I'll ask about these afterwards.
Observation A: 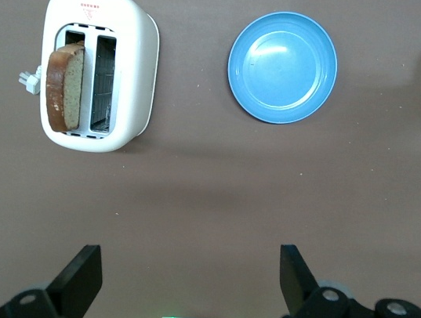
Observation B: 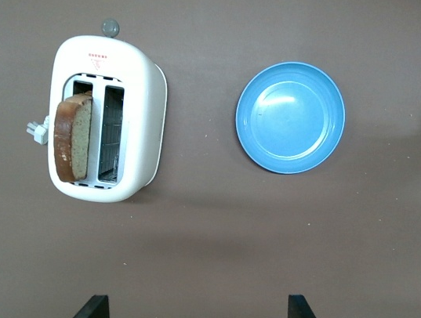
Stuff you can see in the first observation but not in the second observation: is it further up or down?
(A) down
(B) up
A
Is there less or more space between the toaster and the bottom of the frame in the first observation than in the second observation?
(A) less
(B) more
B
